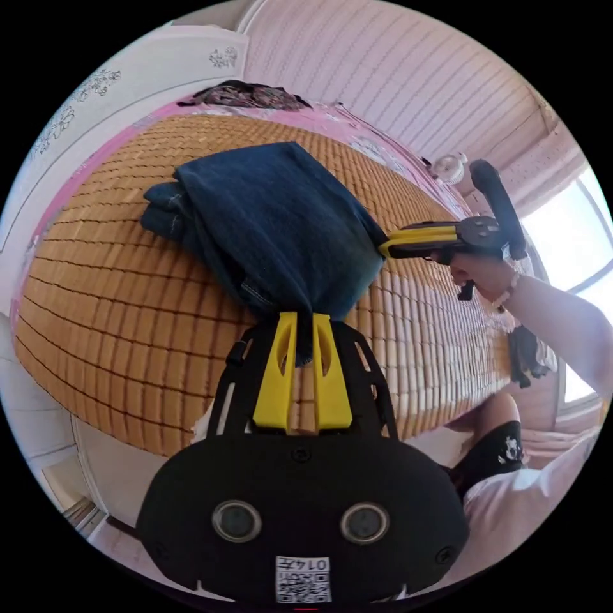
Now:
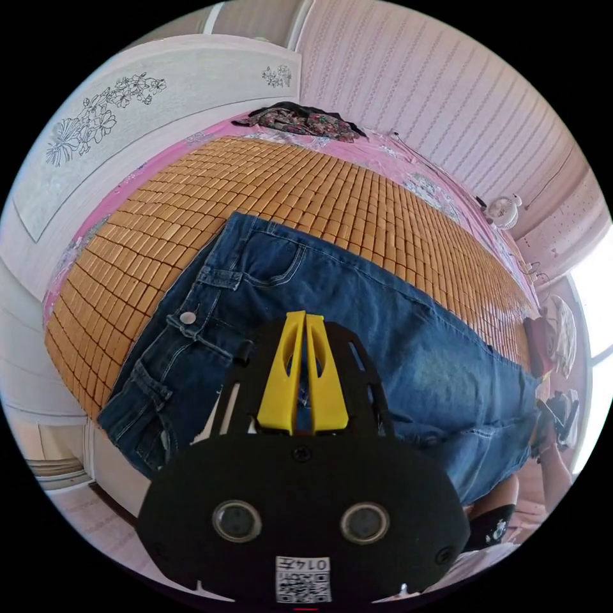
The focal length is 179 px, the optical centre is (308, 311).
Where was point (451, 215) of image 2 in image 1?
[397, 170]
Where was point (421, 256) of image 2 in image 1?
[370, 197]
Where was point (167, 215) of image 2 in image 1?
[126, 184]
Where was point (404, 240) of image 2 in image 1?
[353, 184]
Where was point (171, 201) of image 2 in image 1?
[128, 173]
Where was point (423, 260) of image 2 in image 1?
[373, 201]
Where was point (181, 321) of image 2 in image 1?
moved
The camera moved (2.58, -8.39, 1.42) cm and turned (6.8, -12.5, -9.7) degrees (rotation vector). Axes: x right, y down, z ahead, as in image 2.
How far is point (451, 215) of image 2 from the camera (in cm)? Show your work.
Match in image 1: (397, 170)
Lens distortion: too large to triangulate
Estimated depth ≈ 58.8 cm
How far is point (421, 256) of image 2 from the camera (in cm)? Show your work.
Match in image 1: (370, 197)
Lens distortion: too large to triangulate
Estimated depth ≈ 37.8 cm
